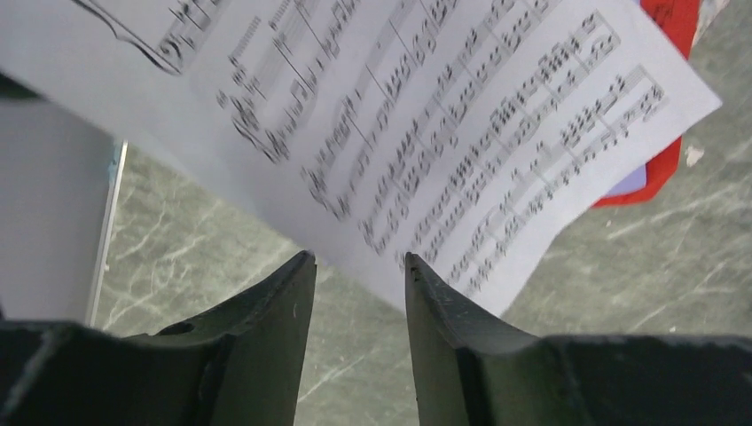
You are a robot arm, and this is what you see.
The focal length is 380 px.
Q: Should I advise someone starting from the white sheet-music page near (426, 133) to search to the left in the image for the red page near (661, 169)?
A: no
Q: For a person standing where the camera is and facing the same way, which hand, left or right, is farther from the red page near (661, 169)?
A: left
